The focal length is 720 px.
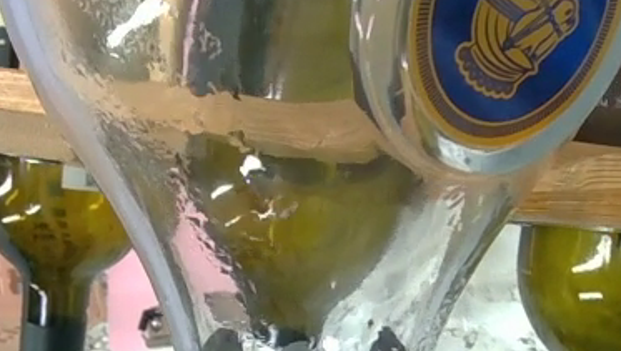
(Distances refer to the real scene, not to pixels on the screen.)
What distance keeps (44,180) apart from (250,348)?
0.727ft

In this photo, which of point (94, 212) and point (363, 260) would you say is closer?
point (363, 260)

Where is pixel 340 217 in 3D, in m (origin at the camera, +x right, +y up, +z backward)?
(0.004, -0.005, -0.085)

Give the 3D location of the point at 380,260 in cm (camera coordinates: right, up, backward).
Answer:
(0.9, -1.1, -8.9)

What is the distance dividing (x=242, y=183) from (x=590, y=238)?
0.141 m

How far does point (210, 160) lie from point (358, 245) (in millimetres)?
20

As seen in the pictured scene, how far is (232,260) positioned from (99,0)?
3.3 centimetres

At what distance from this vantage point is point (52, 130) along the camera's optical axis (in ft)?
0.504

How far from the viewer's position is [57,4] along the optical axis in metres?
0.084

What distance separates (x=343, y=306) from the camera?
0.301 ft

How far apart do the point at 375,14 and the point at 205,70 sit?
0.063 feet

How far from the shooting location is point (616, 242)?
189mm

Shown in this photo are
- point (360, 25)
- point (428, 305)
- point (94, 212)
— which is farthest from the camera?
point (94, 212)

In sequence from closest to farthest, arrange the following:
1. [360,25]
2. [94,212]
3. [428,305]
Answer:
[360,25], [428,305], [94,212]

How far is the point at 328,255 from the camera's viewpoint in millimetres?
87

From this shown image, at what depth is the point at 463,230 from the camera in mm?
91

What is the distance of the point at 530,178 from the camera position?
9.1cm

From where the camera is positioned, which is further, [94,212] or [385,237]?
[94,212]

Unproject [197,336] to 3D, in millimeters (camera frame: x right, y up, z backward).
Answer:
(-15, -22, -97)

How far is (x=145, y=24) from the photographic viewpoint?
0.080 metres

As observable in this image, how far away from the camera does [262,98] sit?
80 millimetres

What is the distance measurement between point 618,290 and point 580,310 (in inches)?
0.50

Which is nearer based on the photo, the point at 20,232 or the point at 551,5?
the point at 551,5
